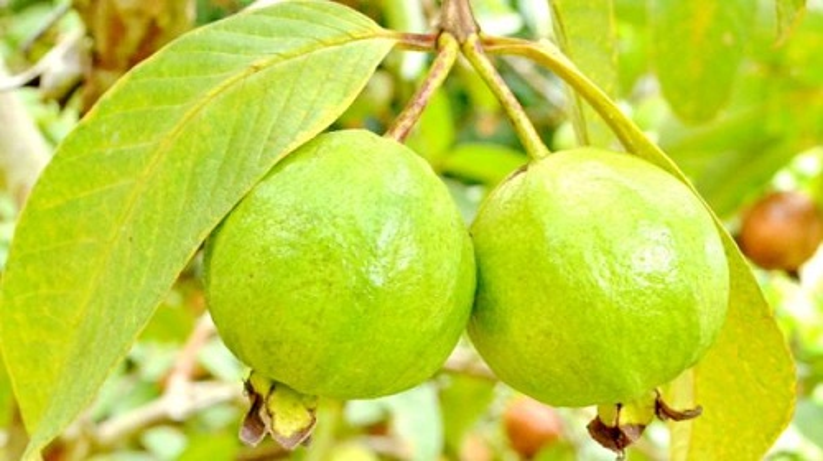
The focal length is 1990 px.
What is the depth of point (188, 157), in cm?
47.7
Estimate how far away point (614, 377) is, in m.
0.46
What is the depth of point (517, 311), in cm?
46.3
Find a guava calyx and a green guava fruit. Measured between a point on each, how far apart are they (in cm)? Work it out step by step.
Guava calyx: at (277, 414), depth ≈ 47.4 cm
Green guava fruit: at (343, 269), depth ≈ 44.9 cm
Gap across the image ≈ 3.9 cm
Depth gap = 47.4 - 44.9 = 2.5 cm
Total distance = √(gap across the image² + depth gap²) = √(3.9² + 2.5²) = 4.6 cm
